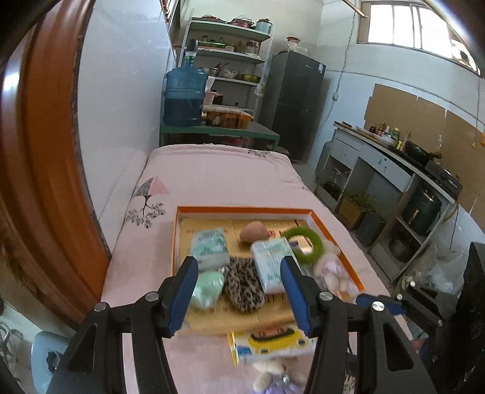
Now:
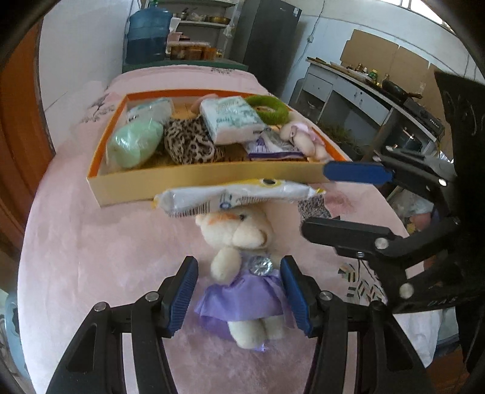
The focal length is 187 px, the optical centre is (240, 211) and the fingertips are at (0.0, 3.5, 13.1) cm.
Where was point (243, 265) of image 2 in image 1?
[271, 381]
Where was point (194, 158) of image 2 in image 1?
[249, 306]
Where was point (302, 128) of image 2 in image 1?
[331, 269]
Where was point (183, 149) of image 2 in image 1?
[240, 296]
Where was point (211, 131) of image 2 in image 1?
[262, 281]
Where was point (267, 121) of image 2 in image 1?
[304, 261]
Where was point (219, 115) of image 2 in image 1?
[269, 269]
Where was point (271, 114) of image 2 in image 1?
[309, 257]
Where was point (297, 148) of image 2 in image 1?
[325, 284]
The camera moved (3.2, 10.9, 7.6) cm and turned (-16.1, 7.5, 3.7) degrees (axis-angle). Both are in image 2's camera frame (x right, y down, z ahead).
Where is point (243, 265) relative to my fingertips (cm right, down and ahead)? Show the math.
In image 1: (271, 381)
Lens distortion: too large to triangulate
Depth ≈ 11.0 cm
Right of the camera = (x - centre x) · depth / focal length = (243 - 240) · 11.0 / 187 = 0.2 cm
Down from the camera = (y - centre y) · depth / focal length = (265 - 211) · 11.0 / 187 = 3.2 cm
Offset = (right, down, depth) - fingertips = (0.2, 3.2, 11.0) - (0.0, 3.5, 13.1) = (0.2, -0.3, -2.1) cm
Between the fingers? yes
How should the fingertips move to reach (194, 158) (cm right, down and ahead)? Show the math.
In image 1: (249, 306)
Lens distortion: too large to triangulate
Depth ≈ 17.4 cm
Right of the camera ≈ -4.6 cm
Down from the camera ≈ -5.2 cm
Offset = (right, down, depth) - fingertips = (-4.6, -5.2, 17.4) - (0.0, 3.5, 13.1) = (-4.6, -8.7, 4.3) cm
Between the fingers? no
